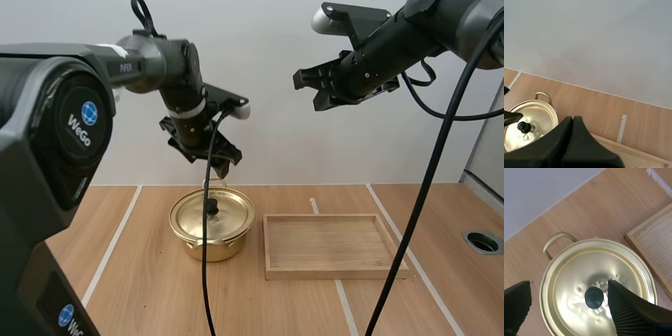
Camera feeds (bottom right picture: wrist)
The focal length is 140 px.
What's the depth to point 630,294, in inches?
Roughly 3.4 in from the viewpoint.

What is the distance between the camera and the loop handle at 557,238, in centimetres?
I'd say 20.0 cm.

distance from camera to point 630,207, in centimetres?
Looks like 28.7 cm.

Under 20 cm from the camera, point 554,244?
Nope

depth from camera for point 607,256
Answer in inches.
I'd estimate 8.3 in.

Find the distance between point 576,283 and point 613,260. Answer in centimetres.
Somewhere around 6.6 cm.

